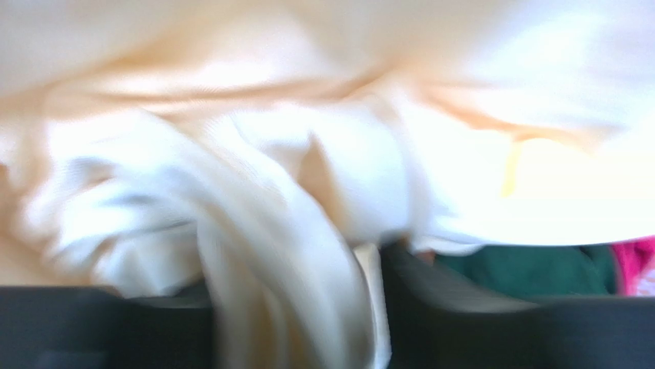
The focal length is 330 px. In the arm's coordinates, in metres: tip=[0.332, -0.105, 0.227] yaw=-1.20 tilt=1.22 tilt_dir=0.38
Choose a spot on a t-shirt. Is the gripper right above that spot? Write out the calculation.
T-shirt: at (292, 254)
Where the gripper would land: (330, 228)
Offset right in the picture: about -0.011 m
Offset up in the picture: about -0.018 m
Picture right, in the arm's axes = (cos(yaw), sin(yaw)) = (cos(-1.20), sin(-1.20)) = (0.362, -0.932)
Picture up, in the arm's axes = (-sin(yaw), cos(yaw)) = (0.932, 0.362)
Move = offset right * picture right + offset up * picture up = -0.011 * (0.362, -0.932) + (-0.018) * (0.932, 0.362) = (-0.021, 0.004) m
New position = tip + move = (0.332, -0.105) + (-0.021, 0.004) = (0.311, -0.101) m
Distance to move = sqrt((-0.021)^2 + 0.004^2) = 0.021 m
Lined up (within 0.02 m)? 0.021 >= 0.02, so no
